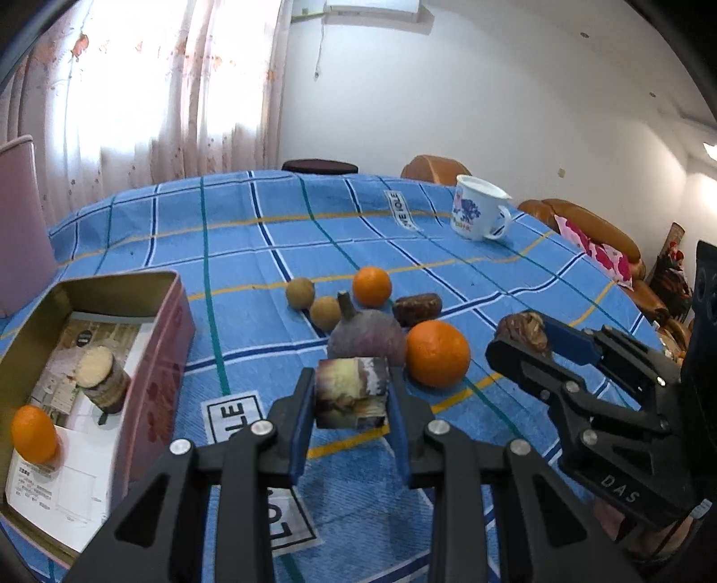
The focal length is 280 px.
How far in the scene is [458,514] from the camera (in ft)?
0.146

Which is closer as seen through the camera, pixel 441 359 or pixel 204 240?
pixel 441 359

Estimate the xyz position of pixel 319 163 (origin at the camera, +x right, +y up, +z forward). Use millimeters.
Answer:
(-247, 1137, 1965)

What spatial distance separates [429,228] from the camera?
442 millimetres

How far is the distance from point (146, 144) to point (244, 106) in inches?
39.49

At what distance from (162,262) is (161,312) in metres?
0.172

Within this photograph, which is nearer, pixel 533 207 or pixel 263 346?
pixel 263 346

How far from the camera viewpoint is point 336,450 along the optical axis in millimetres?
131

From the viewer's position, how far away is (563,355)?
0.126 meters

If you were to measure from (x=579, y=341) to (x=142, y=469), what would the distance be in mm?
231

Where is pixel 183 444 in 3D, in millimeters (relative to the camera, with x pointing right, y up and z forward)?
(-50, -42, 64)

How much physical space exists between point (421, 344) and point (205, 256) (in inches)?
9.79

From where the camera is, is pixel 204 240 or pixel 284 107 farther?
pixel 284 107

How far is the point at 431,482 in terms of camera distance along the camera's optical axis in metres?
0.065

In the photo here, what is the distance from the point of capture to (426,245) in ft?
1.209

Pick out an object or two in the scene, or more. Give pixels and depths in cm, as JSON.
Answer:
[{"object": "brown date", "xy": [416, 309], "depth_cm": 20.8}, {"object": "purple mangosteen", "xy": [368, 334], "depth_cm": 15.0}, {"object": "pink tin box", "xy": [152, 340], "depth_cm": 11.6}]

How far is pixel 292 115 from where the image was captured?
2014 mm

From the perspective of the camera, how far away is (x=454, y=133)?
197.7 cm
